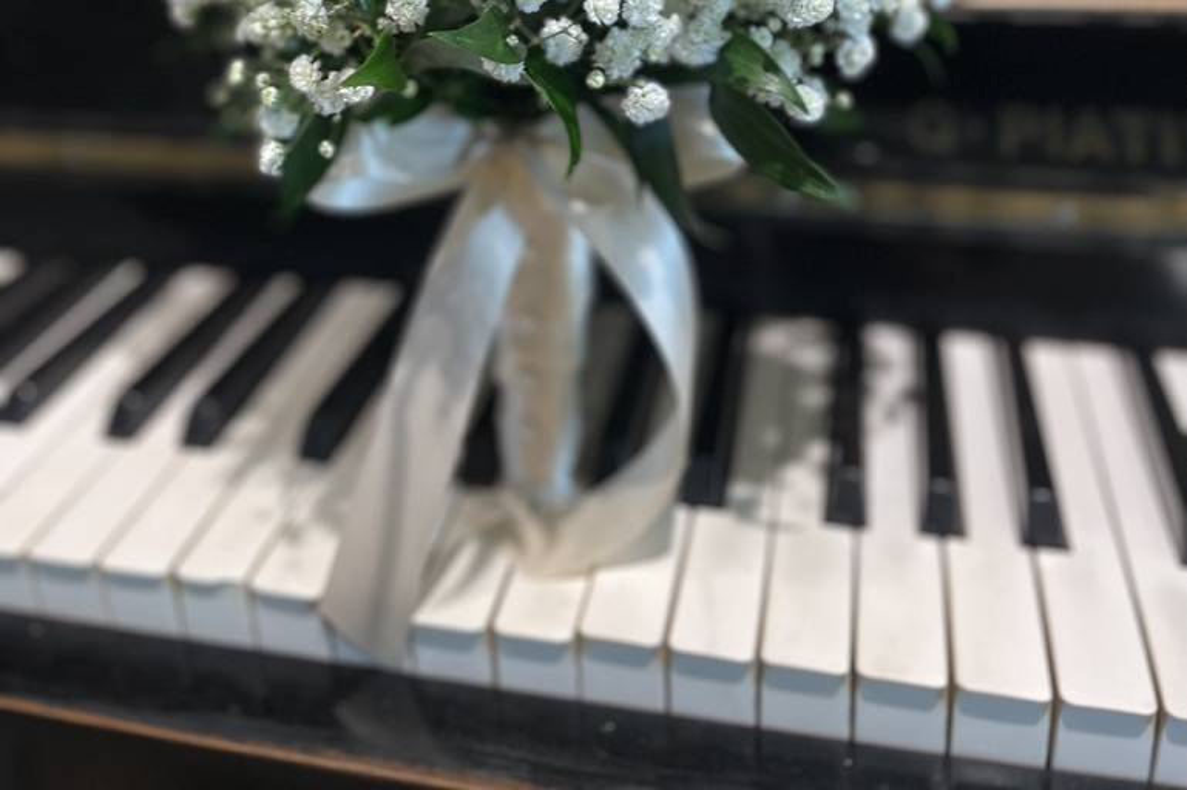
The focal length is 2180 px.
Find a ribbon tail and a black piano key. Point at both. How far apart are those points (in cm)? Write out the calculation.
Ribbon tail: pixel (423, 422), depth ≈ 59.8 cm
Black piano key: pixel (939, 449), depth ≈ 63.8 cm
Difference across the image ≈ 14.8 cm
Depth difference = 63.8 - 59.8 = 4.0 cm
Distance = sqrt(difference across the image^2 + depth difference^2) = sqrt(14.8^2 + 4.0^2) = 15.3 cm
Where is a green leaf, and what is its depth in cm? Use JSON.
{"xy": [658, 167], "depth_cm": 55.3}
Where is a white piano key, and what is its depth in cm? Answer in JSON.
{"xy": [1088, 594], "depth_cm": 58.9}
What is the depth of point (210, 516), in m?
0.63
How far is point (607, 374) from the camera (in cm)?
69.6
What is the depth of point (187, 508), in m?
0.64
